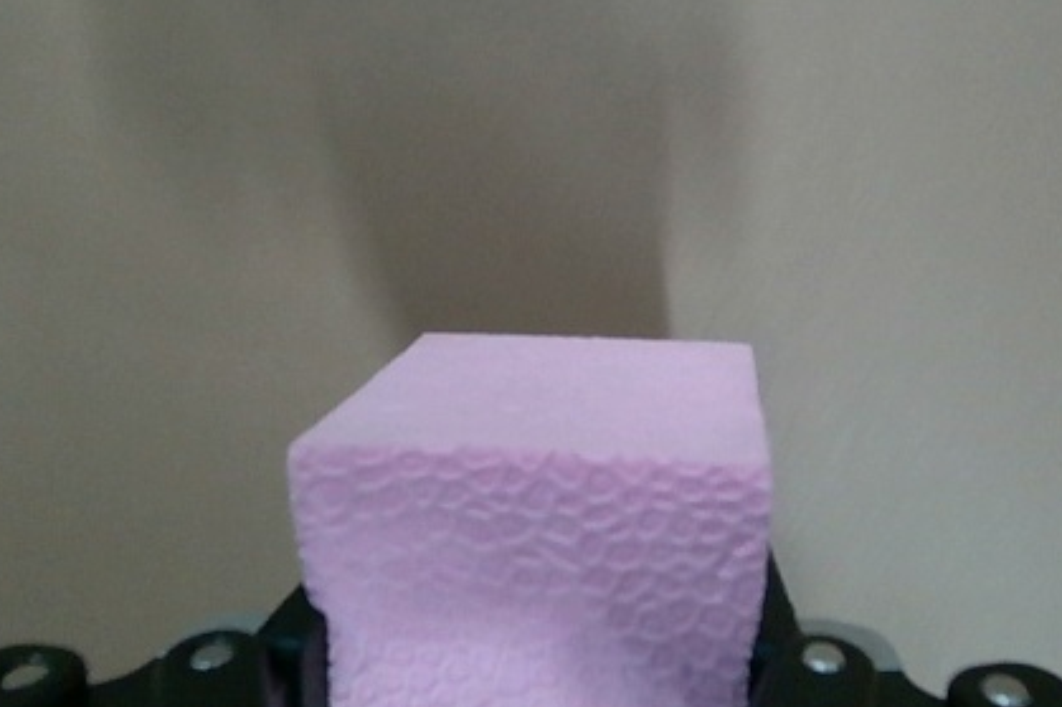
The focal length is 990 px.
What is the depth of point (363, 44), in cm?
22.4
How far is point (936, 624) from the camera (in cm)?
24.6
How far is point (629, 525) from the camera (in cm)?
11.4
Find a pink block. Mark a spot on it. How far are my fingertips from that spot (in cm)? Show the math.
Where the fingertips would meet: at (557, 600), depth ≈ 16.4 cm
Pink block: at (536, 510), depth ≈ 11.5 cm
Ahead = object depth − fingertip depth = 11.5 − 16.4 = -4.9 cm
Right of the fingertips ≈ 0.1 cm
Down from the fingertips ≈ -2.9 cm
Straight-line distance = √(ahead² + right² + down²) = √((-4.9)² + 0.1² + (-2.9)²) = 5.7 cm
